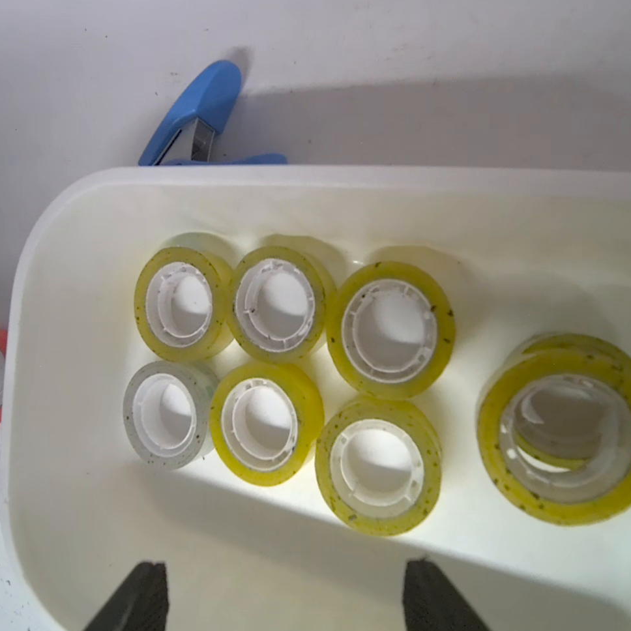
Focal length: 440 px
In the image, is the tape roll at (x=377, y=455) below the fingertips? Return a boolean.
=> False.
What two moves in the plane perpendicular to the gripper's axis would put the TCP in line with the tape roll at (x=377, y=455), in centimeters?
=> It's 4.1 cm right and 3.9 cm down.
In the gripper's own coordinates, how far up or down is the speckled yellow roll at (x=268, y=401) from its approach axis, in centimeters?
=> Move the gripper 2.8 cm down.
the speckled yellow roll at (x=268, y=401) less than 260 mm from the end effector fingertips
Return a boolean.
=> true
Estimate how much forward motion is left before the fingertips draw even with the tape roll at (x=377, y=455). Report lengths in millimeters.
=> 83 mm along the approach axis.
